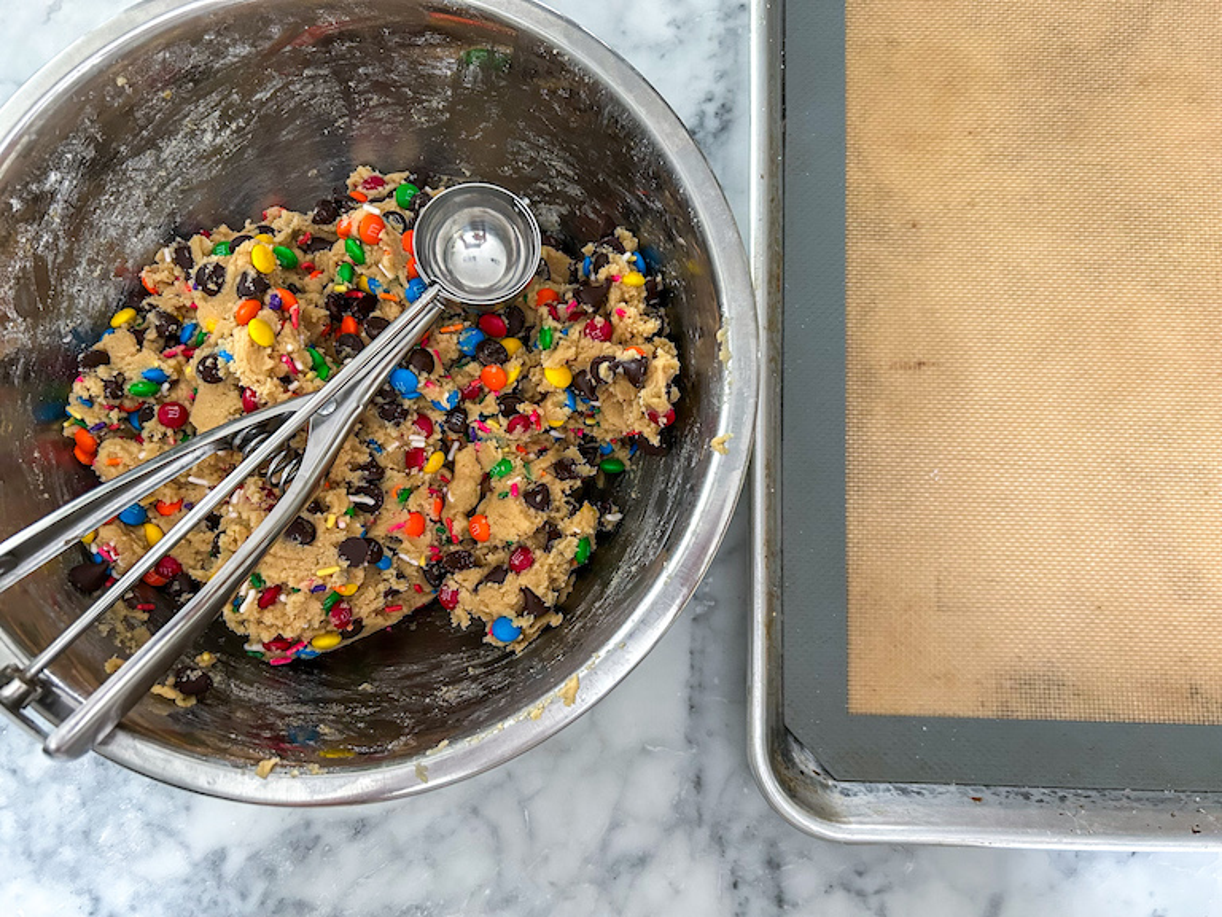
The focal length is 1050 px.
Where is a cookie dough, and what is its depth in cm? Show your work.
Location: (414, 454)
Edges: (70, 416), (672, 421)
Apparent size = sqrt((672 - 70)^2 + (421 - 416)^2) = 602 px
Actual size ≈ 20.5 cm
Distance = focal length * actual size / apparent size = 1050 * 20.5 / 602 = 35.8 cm
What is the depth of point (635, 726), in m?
0.399
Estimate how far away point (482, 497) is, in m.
0.365
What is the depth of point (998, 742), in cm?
37.3
